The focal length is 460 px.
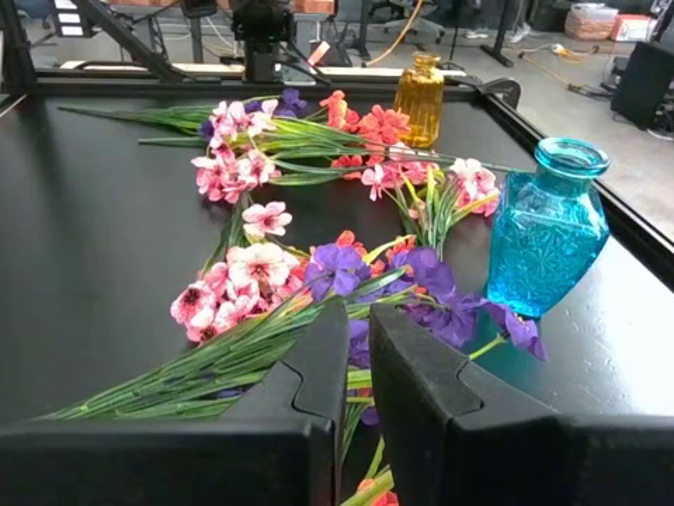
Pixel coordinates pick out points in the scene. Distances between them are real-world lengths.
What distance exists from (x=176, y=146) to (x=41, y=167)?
0.15m

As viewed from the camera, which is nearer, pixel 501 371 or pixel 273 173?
pixel 501 371

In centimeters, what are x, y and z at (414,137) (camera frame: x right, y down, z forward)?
(10.1, -15.2, 59.8)

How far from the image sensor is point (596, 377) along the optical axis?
1.036ft

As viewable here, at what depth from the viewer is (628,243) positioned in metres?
0.46

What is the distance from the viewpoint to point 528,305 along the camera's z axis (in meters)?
0.35

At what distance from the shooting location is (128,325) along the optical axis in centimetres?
31.7

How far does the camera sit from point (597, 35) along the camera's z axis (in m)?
4.53

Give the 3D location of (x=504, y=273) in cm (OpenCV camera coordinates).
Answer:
(12.7, 1.5, 34.8)

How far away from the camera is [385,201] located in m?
0.48

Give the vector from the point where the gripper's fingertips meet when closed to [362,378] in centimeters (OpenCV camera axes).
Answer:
(0.6, 5.2, 14.4)

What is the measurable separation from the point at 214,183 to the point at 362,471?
319 mm

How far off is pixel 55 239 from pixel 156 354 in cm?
17.2

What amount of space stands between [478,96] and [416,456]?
79.9 centimetres

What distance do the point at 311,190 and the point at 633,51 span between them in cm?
361.4

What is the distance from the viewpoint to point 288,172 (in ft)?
1.65

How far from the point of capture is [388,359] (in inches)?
3.35

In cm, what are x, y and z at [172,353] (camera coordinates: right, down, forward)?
(-11.0, 6.7, 30.2)

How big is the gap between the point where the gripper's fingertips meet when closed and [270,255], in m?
0.21

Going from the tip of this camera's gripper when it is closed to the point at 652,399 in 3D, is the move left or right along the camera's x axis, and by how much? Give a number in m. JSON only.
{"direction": "right", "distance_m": 0.200}

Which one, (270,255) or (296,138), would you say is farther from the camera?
(296,138)

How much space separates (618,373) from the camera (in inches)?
12.61

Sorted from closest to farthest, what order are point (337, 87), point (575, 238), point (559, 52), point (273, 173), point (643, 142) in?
point (575, 238) → point (273, 173) → point (337, 87) → point (643, 142) → point (559, 52)

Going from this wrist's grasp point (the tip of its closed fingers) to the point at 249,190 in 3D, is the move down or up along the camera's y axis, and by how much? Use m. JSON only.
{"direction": "up", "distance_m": 0.081}

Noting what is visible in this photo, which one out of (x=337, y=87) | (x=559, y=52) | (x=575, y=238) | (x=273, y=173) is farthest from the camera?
(x=559, y=52)

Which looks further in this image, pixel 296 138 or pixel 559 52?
pixel 559 52
